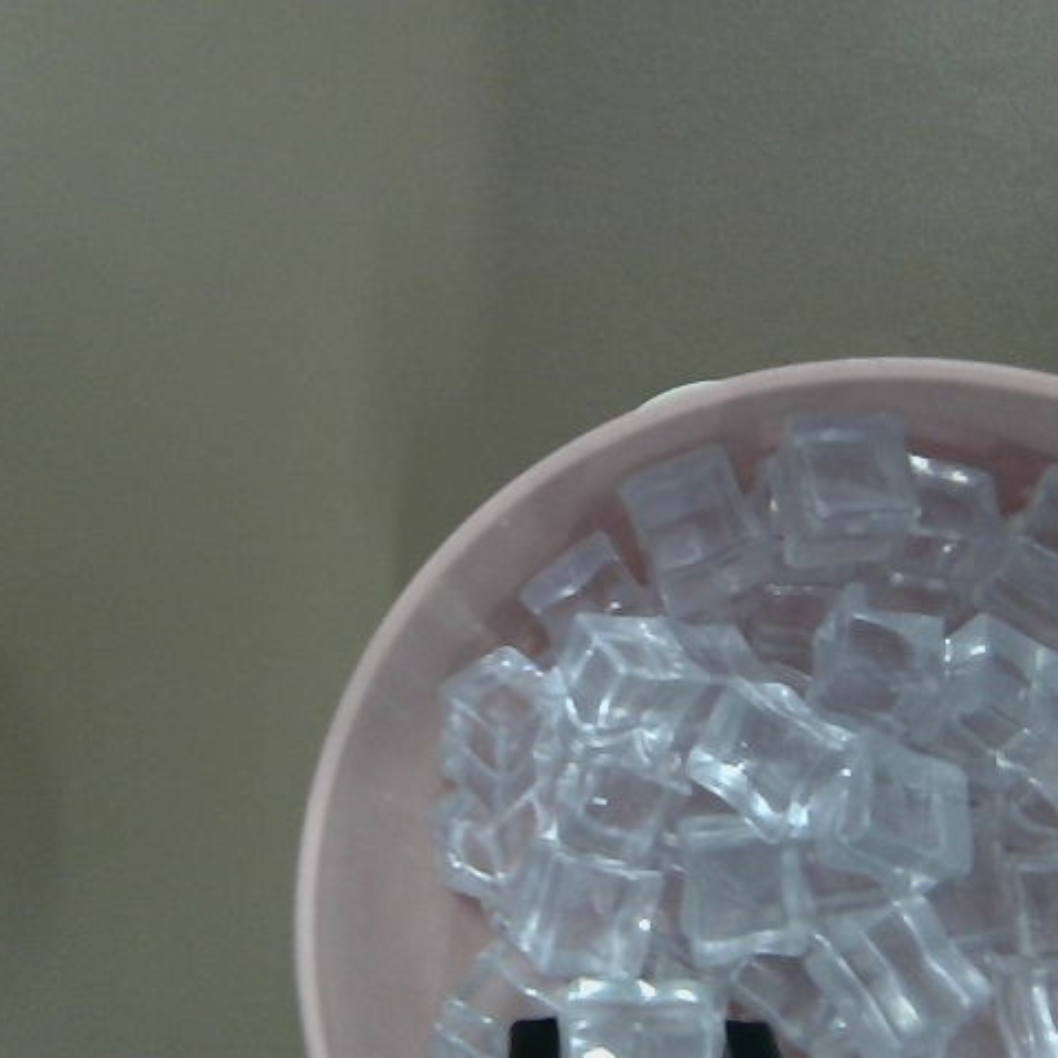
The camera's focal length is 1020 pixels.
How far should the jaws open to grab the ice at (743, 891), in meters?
0.02m
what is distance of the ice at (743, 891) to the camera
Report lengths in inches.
8in
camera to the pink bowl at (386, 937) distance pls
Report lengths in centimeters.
21cm
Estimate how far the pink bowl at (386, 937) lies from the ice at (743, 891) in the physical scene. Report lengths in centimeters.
7cm
